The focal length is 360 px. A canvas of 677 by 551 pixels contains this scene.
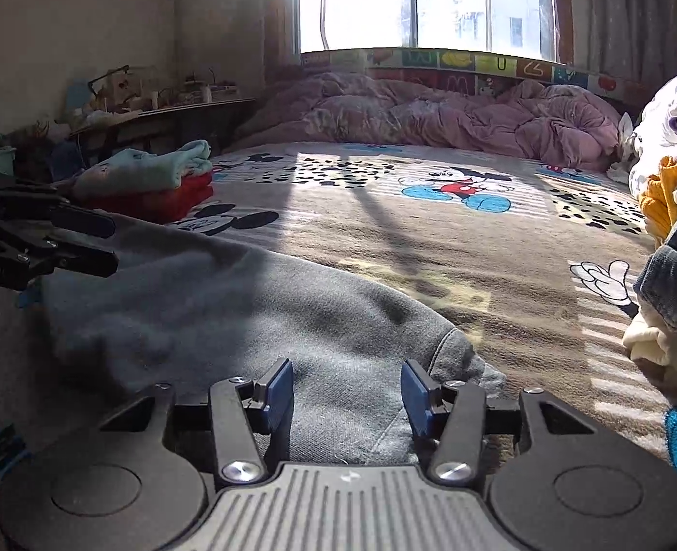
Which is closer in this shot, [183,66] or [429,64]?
[429,64]

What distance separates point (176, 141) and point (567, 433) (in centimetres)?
250.4

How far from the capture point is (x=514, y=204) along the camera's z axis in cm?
53.7

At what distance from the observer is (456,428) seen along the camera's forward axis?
0.071 metres

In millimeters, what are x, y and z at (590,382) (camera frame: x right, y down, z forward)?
(161, 68, 183)

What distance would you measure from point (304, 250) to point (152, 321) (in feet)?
0.651

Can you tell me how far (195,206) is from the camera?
22.17 inches

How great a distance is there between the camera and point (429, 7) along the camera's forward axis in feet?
4.362

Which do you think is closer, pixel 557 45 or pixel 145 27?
pixel 557 45

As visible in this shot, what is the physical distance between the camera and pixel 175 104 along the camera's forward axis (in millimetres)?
1690

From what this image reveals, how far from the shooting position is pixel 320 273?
9.37 inches

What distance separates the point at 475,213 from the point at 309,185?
1.053ft

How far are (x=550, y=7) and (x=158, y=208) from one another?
173.3 centimetres

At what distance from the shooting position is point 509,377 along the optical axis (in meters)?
0.196

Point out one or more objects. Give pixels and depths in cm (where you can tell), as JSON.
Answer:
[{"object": "cluttered shelf", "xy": [159, 105]}, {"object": "rumpled pink quilt", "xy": [449, 114], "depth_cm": 119.7}]

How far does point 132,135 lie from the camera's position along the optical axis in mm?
1602

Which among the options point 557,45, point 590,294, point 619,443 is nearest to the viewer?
point 619,443

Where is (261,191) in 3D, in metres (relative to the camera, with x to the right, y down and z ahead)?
(-0.136, -0.149, 0.615)
